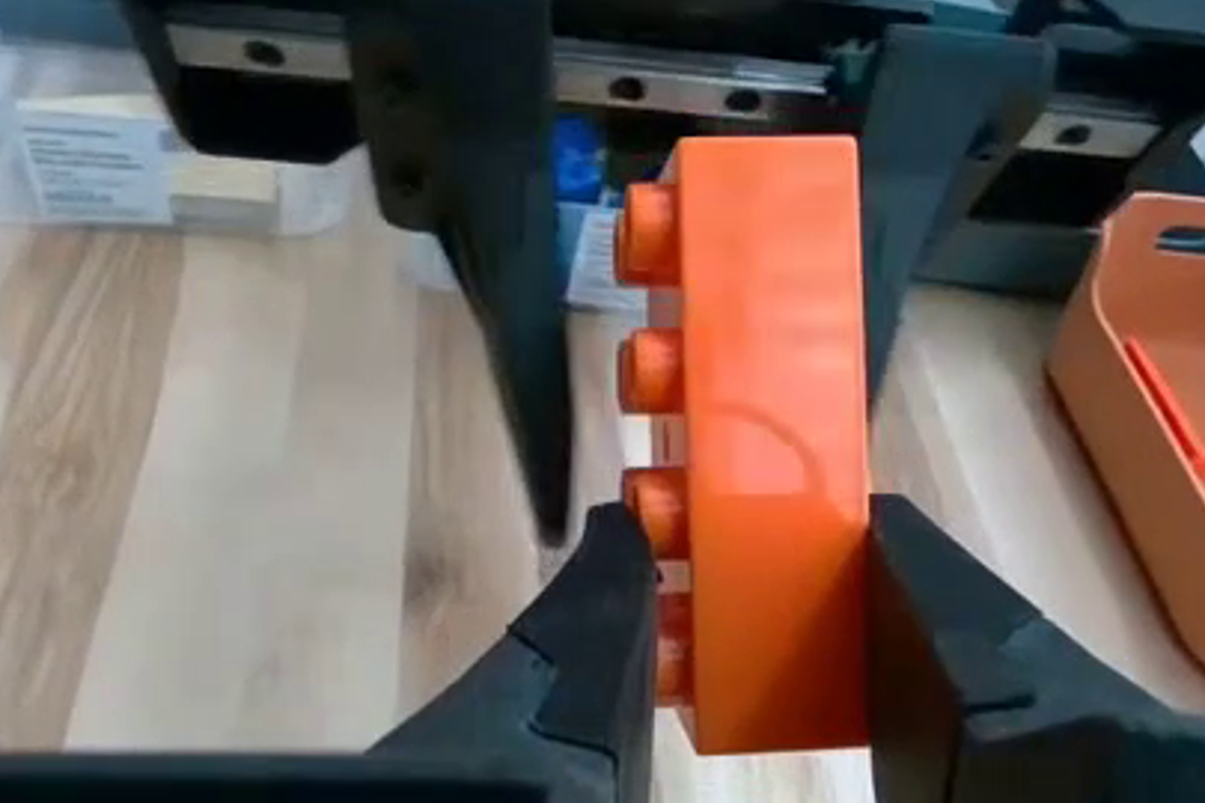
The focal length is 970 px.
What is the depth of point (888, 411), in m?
0.41
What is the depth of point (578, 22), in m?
0.16
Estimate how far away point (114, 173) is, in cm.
36.6
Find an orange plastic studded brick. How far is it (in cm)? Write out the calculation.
Pixel: (736, 239)
Opposite edges: (736, 137), (751, 749)
Apparent size = √((751 - 736)² + (749 - 137)²) = 612 px
Physical size ≈ 6.3 cm
Depth = focal length · physical size / apparent size = 970 · 6.3 / 612 = 10.0 cm
